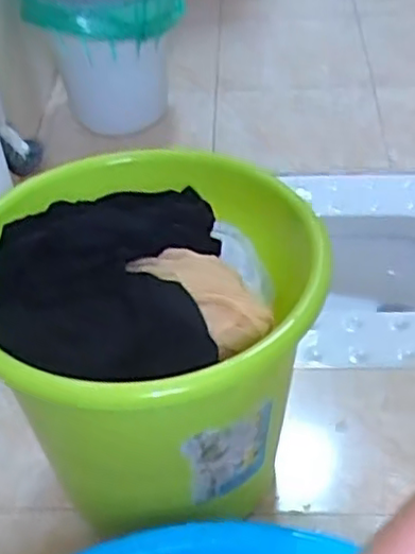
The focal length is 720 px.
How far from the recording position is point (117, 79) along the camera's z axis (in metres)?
1.21

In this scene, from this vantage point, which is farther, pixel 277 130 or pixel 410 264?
pixel 277 130

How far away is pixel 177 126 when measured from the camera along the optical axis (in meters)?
1.31

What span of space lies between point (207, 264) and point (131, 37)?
24.37 inches

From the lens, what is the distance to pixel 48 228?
0.63 meters

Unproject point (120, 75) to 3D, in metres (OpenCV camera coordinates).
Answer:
(-0.140, -0.323, 1.199)

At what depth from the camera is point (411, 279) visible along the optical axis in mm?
1137

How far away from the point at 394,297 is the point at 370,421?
16.36 inches

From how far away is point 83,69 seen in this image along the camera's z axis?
3.991 feet

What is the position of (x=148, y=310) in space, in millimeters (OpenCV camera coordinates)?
(-44, 25, 538)

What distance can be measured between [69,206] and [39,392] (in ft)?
0.66

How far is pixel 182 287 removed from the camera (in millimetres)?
587

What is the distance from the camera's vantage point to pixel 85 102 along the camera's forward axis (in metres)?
1.29

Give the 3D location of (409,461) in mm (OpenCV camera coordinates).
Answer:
(226, 206, 788)

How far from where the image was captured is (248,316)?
56.7 centimetres

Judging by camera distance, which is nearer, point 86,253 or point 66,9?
point 86,253

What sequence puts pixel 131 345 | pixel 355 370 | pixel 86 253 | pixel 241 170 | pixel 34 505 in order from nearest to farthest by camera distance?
pixel 131 345 < pixel 86 253 < pixel 241 170 < pixel 34 505 < pixel 355 370

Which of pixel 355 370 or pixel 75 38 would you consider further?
pixel 75 38

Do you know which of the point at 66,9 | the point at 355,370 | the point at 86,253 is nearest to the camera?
the point at 86,253

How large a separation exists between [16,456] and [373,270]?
62.7 cm

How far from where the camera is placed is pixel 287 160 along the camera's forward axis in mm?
1332

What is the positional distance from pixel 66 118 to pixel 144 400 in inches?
37.29

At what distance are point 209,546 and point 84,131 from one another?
97.4cm
